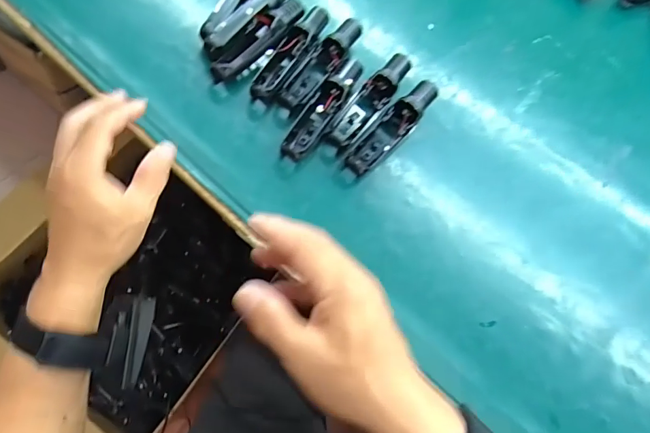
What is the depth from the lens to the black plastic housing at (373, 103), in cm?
42.8
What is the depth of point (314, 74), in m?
0.42
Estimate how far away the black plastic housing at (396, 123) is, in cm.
41.9
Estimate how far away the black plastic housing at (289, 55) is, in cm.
44.3
